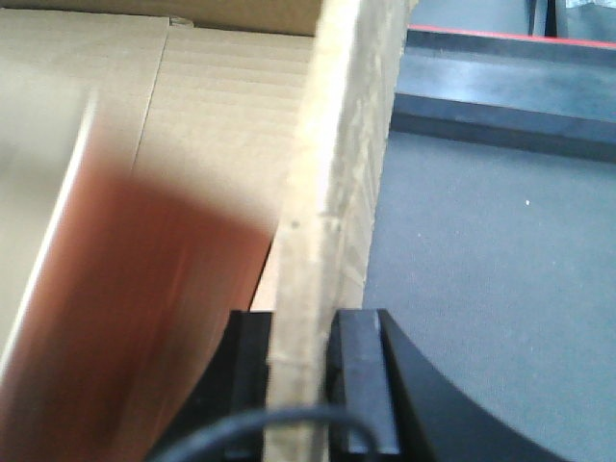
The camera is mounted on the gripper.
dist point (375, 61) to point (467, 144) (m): 0.73
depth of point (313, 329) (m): 0.08
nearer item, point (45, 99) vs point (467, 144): point (45, 99)
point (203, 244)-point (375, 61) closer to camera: point (375, 61)
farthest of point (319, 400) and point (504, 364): point (504, 364)
